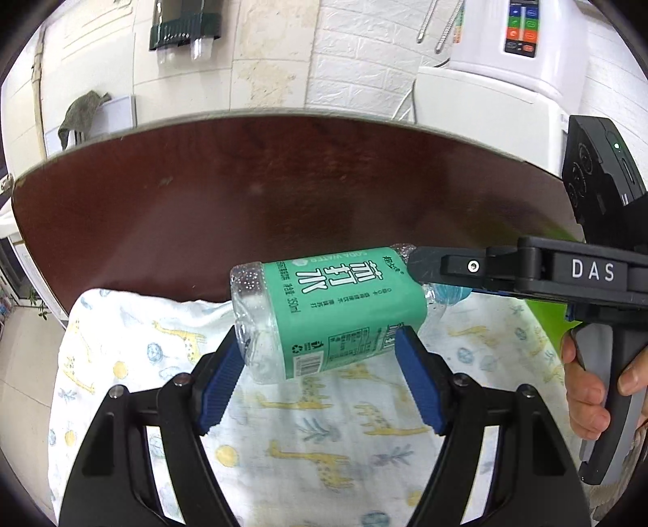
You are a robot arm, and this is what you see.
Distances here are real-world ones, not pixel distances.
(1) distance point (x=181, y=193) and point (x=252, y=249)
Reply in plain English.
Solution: Point (x=181, y=193) and point (x=252, y=249) are 6.7 centimetres apart.
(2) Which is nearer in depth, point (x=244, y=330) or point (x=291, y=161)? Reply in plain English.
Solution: Between point (x=244, y=330) and point (x=291, y=161), the one closer to the camera is point (x=244, y=330).
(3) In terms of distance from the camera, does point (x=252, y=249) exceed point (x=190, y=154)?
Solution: yes
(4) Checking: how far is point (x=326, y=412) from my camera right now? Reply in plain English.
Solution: Along the camera's viewing axis, point (x=326, y=412) is 16.2 centimetres out.
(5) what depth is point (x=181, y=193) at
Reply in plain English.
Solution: Judging by eye, point (x=181, y=193) is 13.6 centimetres from the camera.
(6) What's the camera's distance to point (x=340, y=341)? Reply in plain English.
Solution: Judging by eye, point (x=340, y=341) is 11.4 centimetres from the camera.
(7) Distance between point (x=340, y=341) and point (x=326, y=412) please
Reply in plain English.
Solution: The segment joining point (x=340, y=341) and point (x=326, y=412) has a length of 8.9 centimetres.
